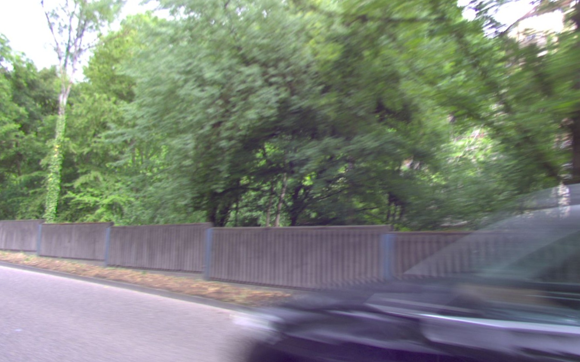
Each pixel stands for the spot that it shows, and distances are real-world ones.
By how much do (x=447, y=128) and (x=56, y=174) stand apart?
990 inches

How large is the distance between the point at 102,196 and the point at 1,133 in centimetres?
750

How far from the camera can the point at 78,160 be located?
88.9 feet

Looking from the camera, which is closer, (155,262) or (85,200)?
(155,262)

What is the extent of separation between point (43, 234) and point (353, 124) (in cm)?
976

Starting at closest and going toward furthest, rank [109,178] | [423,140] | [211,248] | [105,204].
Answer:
1. [211,248]
2. [423,140]
3. [105,204]
4. [109,178]

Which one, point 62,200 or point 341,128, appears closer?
point 341,128

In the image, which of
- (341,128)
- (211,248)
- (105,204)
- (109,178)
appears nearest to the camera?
(211,248)

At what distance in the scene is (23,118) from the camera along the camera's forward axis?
1186 inches

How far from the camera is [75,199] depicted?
24798mm

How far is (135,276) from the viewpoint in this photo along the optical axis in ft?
31.7

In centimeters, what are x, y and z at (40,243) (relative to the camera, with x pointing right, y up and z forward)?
(-746, -184, 1344)

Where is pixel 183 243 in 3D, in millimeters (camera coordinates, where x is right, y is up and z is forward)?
(-2170, -1248, 8931)

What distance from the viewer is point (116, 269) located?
10583 millimetres

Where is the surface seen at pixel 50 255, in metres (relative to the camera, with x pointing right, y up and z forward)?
(-6.88, -2.12, 12.91)

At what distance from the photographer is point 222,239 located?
26.3 ft

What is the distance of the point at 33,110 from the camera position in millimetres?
30077

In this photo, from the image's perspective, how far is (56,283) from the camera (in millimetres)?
10251

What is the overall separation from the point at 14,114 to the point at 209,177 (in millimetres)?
23730

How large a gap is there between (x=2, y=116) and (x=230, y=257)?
25199 millimetres

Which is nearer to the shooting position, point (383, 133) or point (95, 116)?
point (383, 133)

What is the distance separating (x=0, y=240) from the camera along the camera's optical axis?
15.3 meters

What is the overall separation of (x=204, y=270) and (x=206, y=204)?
224 inches
